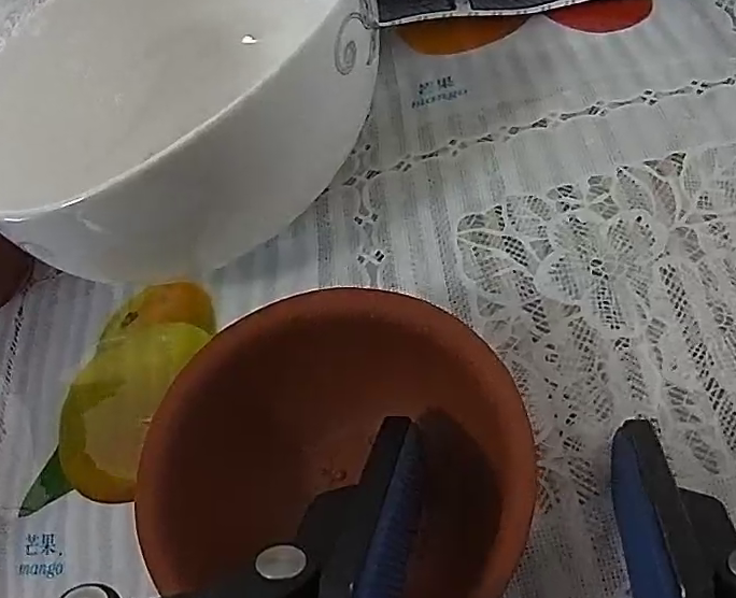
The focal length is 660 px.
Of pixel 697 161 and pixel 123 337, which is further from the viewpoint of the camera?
pixel 123 337

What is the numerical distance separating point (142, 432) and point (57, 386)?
0.128 ft

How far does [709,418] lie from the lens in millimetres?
117

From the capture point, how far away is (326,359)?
0.412 feet

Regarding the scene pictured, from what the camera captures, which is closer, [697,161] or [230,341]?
[230,341]

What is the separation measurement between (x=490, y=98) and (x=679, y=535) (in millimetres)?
138

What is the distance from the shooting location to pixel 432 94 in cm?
18.8

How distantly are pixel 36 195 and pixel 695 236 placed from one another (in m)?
0.17

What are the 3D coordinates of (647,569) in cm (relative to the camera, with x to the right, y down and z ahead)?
(3.5, 3.6, 7.6)

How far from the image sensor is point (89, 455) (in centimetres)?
16.1

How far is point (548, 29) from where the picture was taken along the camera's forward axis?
189 millimetres

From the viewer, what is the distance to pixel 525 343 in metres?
0.14

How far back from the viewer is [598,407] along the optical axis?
0.13 m

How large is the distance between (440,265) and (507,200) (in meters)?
0.02

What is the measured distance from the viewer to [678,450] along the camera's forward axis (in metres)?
0.12

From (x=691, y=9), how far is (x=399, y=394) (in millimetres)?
156

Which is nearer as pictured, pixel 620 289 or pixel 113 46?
pixel 620 289

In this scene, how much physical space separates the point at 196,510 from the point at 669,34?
0.18 m

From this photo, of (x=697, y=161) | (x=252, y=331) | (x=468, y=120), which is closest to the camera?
(x=252, y=331)

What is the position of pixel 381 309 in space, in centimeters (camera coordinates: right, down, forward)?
(0.2, 0.2, 11.8)

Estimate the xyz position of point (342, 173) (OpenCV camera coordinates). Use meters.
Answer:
(-0.008, -0.035, 0.183)

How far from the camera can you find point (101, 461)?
0.16m

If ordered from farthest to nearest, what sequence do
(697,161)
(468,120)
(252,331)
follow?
(468,120) → (697,161) → (252,331)
